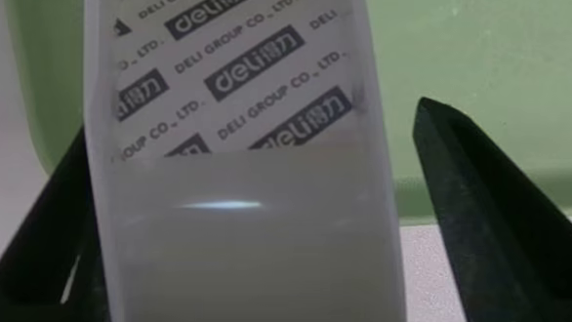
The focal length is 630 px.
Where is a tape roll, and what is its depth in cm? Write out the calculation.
Pixel: (241, 174)
Edge pixels: (95, 194), (387, 155)
Span in pixels = √((387 − 95)² + (194 − 155)²) = 295 px
Physical span ≈ 3.7 cm
Distance from the camera = focal length × physical span / span in pixels = 630 × 3.7 / 295 = 7.9 cm
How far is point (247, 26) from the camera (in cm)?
8.3
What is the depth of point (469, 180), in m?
0.11
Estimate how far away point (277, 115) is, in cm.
7.9
